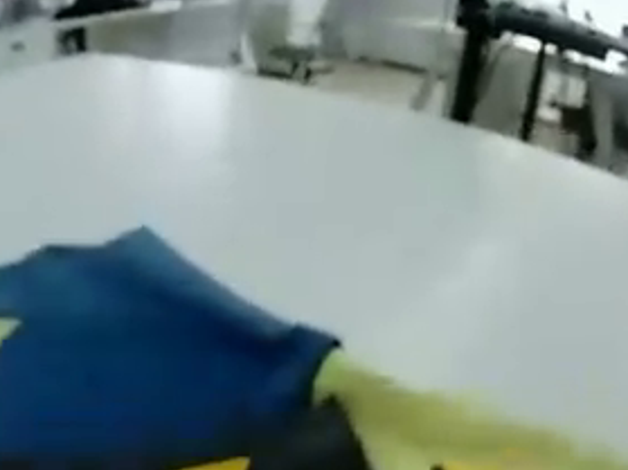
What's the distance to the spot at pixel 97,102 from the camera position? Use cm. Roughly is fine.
Roughly 54 cm
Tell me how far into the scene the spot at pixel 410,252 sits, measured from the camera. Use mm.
Roughly 269 mm
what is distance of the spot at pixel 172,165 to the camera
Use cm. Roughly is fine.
Roughly 37 cm
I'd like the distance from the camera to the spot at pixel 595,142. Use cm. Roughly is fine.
Roughly 166 cm
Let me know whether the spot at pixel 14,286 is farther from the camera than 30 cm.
No
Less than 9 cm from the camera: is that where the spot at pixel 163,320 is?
No
